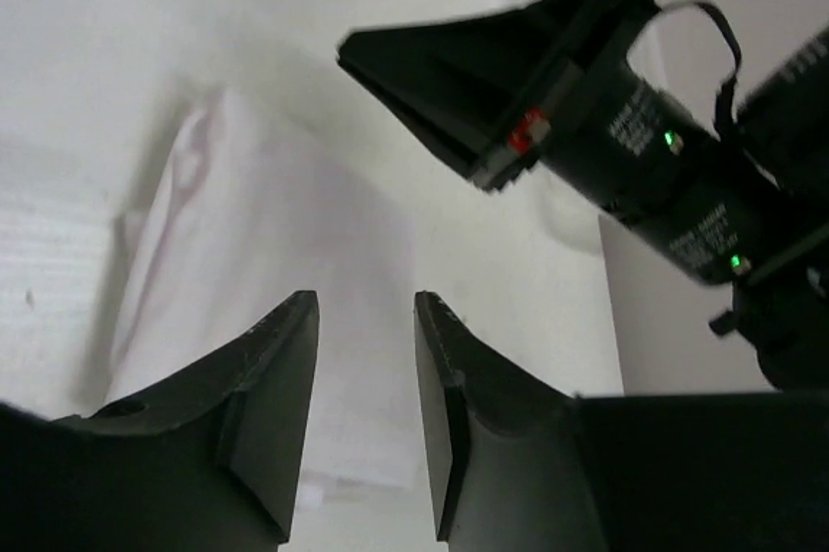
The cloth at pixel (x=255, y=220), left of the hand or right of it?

left

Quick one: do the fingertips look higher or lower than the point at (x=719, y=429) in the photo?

Higher

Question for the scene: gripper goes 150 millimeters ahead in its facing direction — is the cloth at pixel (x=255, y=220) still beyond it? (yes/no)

No

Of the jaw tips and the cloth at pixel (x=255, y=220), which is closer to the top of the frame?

The cloth at pixel (x=255, y=220)

